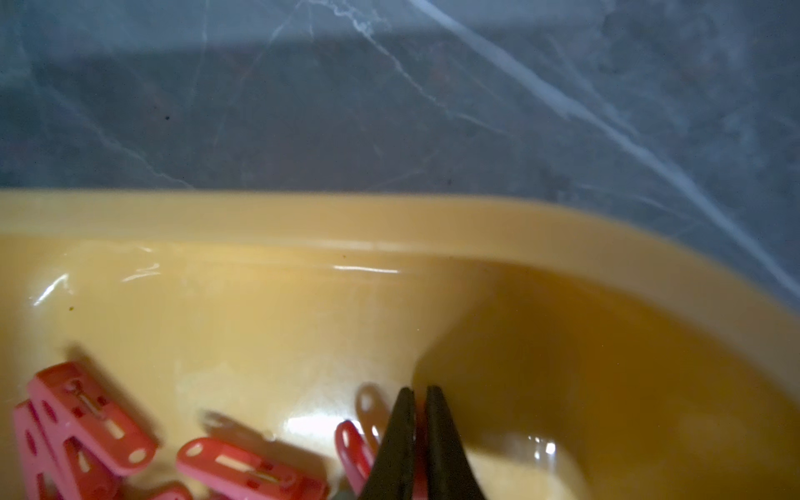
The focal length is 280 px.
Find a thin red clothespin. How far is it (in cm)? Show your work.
Pixel: (350, 450)
Endpoints: (341, 461), (370, 450)
Size in pixels = sqrt((370 - 341)^2 + (461 - 450)^2) = 31 px
Real size ≈ 1.2 cm
Distance from the camera = focal length * real size / size in pixels = 280 * 1.2 / 31 = 10.8 cm
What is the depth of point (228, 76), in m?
0.104
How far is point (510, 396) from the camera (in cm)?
9.4
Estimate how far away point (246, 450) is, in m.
0.108
